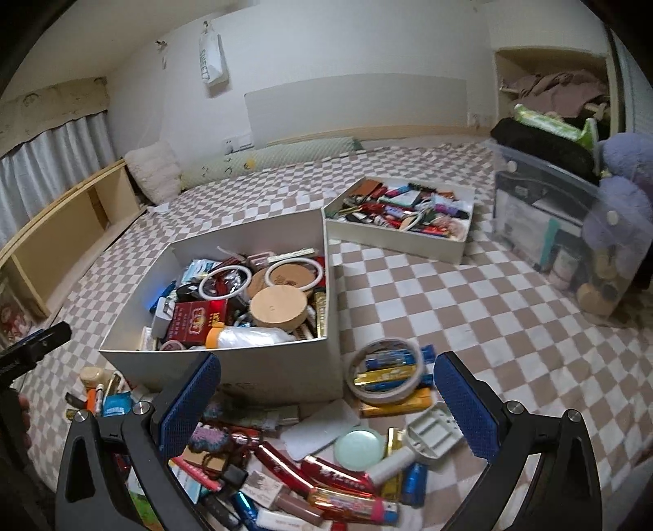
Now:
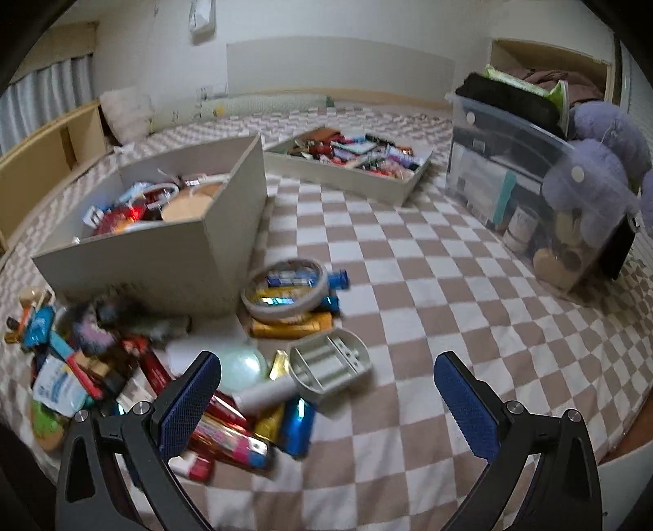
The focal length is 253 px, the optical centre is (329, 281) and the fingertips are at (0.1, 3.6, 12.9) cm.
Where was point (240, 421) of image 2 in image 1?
[368, 490]
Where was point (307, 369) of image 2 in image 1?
[420, 440]
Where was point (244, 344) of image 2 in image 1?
[358, 425]
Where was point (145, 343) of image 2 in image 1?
[255, 433]
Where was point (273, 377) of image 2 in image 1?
[390, 450]
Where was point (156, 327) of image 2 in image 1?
[267, 419]
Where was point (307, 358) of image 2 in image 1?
[419, 432]
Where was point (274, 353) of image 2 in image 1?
[387, 429]
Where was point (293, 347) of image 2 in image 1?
[408, 426]
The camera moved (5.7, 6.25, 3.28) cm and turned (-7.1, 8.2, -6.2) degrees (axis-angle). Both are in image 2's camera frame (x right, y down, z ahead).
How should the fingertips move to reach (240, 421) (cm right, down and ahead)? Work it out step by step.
Match in image 1: (368, 490)
Lens distortion: too large to triangulate
Depth by eye ≈ 15.8 cm
Right of the camera ≈ -6.6 cm
Down from the camera ≈ 10.4 cm
Offset = (right, down, depth) - fingertips = (-6.6, 10.4, 15.8) - (0.1, 3.6, 12.9) = (-6.7, 6.8, 2.9) cm
Would closing now pinch that exact spot? no
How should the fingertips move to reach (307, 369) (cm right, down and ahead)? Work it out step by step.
Match in image 1: (420, 440)
Lens distortion: too large to triangulate
Depth by eye ≈ 17.6 cm
Right of the camera ≈ -1.6 cm
Down from the camera ≈ 6.4 cm
Offset = (right, down, depth) - fingertips = (-1.6, 6.4, 17.6) - (0.1, 3.6, 12.9) = (-1.7, 2.8, 4.7) cm
Would closing now pinch that exact spot? no
